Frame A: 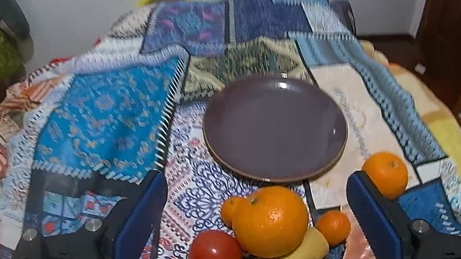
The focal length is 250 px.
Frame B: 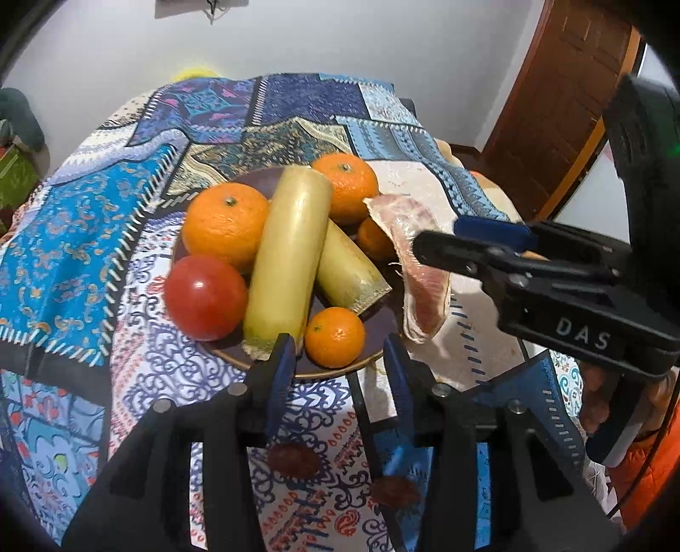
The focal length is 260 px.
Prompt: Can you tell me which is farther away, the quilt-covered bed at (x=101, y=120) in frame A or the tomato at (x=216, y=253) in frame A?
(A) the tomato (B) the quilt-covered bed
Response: B

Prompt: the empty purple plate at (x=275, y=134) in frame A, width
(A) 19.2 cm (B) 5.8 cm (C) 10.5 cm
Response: A

